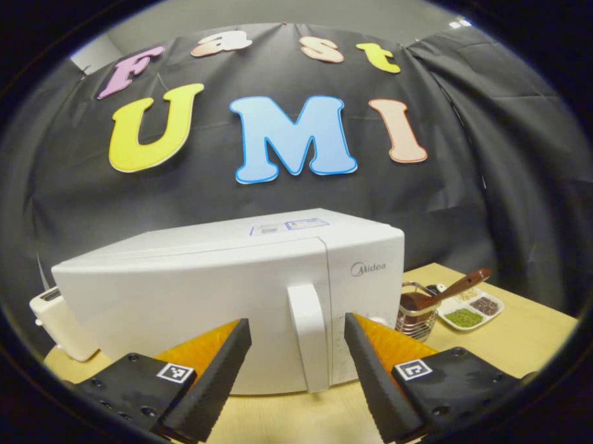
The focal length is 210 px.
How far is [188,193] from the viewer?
19.34 inches

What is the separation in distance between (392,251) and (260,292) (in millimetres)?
118

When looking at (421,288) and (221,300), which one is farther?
(421,288)

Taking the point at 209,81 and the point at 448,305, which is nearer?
the point at 448,305

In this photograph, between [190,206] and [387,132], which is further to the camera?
[387,132]

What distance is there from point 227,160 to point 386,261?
1.603 ft

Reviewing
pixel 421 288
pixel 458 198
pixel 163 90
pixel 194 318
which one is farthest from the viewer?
pixel 458 198

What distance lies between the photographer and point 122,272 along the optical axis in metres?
0.13

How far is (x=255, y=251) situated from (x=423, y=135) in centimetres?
82.3

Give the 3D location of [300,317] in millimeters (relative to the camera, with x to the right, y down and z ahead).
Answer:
(3, 77, 133)

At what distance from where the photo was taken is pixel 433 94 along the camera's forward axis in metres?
0.67

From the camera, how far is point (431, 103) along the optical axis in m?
0.67

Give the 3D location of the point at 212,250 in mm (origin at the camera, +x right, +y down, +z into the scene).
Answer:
(-72, 28, 166)

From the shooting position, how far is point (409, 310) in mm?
256

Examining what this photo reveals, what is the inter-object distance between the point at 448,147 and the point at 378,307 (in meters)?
0.87

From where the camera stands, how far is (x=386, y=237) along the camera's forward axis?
16.4 cm

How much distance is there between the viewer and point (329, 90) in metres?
0.57

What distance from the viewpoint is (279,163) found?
541mm

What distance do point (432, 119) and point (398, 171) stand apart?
1.344 ft

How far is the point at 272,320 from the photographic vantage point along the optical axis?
160 millimetres

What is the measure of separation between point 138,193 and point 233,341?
1.830ft

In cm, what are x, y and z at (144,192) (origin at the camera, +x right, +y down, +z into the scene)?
(-41.7, -9.4, 45.7)

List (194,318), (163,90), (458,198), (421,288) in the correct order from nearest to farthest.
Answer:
(194,318)
(421,288)
(163,90)
(458,198)
